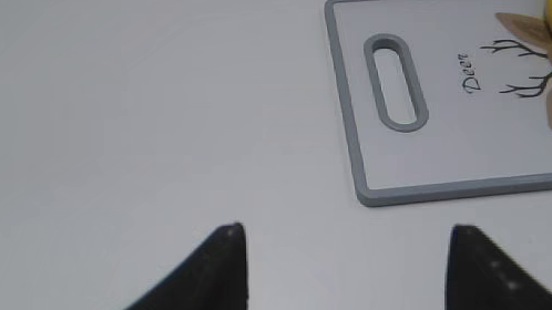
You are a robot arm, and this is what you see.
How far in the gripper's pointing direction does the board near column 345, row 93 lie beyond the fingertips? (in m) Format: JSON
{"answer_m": 0.321}
